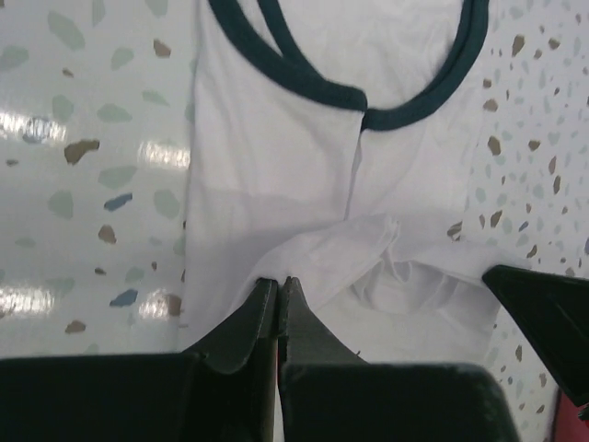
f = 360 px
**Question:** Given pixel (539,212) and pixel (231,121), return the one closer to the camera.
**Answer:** pixel (231,121)

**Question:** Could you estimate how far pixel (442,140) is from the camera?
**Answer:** around 12.3 in

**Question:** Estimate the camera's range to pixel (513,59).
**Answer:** around 13.6 in

